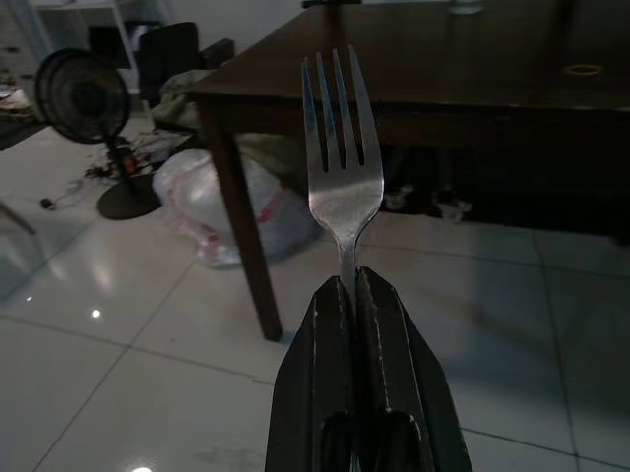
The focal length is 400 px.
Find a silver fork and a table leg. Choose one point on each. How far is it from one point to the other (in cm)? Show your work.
Silver fork: at (345, 194), depth ≈ 12.0 cm
Table leg: at (221, 145), depth ≈ 67.7 cm
Gap across the image ≈ 22.0 cm
Depth gap = 67.7 − 12.0 = 55.7 cm
Total distance = √(gap across the image² + depth gap²) = √(22.0² + 55.7²) = 59.9 cm
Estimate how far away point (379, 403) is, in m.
0.067
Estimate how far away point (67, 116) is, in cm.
138.9
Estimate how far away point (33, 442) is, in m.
0.922
